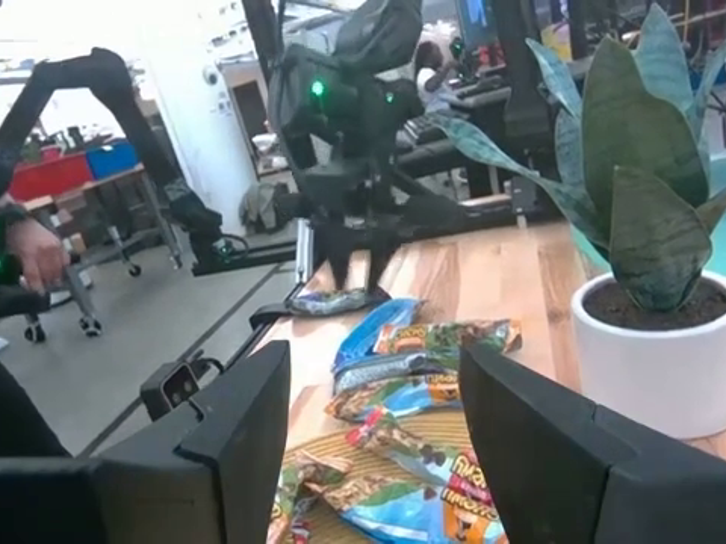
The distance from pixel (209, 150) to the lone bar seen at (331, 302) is 440.7 cm.
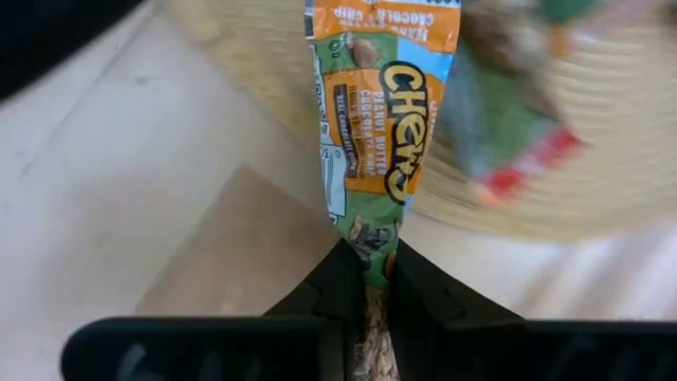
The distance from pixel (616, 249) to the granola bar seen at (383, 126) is 15.1 cm.
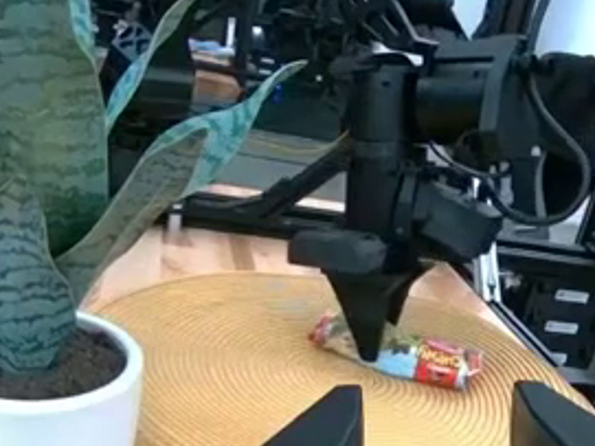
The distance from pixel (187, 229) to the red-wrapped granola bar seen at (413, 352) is 31.5 cm.
